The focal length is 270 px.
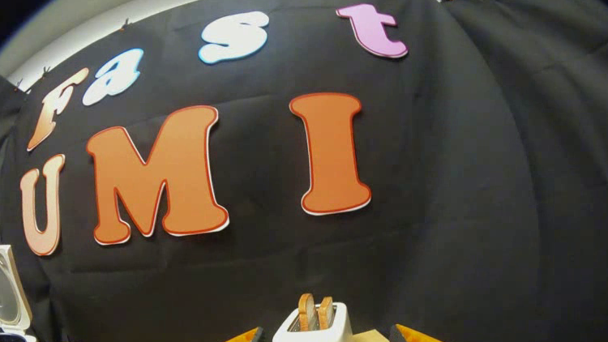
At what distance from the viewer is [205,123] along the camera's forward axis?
55.4 cm

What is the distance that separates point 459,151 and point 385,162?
204 mm

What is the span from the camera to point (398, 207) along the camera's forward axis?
58.6cm

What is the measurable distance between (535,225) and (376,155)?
0.45 meters

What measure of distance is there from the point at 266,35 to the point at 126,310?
35.55 inches

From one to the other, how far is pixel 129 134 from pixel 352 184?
55.7 centimetres

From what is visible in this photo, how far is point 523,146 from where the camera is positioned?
0.49 meters

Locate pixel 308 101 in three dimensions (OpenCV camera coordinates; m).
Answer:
(0.008, -0.187, 0.595)

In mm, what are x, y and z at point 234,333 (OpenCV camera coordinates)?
(-181, 433, 497)

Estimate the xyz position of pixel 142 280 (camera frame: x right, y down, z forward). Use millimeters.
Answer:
(-394, 267, 479)

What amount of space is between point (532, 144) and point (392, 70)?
442 mm

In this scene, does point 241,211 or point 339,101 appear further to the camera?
point 339,101

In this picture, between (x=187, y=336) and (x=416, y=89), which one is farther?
(x=416, y=89)

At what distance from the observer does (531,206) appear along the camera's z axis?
0.45 metres

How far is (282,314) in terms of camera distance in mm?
517

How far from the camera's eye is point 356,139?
59.8cm

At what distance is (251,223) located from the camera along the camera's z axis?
0.53 m

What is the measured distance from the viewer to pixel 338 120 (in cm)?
59.6

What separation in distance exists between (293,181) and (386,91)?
1.208 feet

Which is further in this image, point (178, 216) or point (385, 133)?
point (385, 133)

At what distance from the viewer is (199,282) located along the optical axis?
1.641 feet
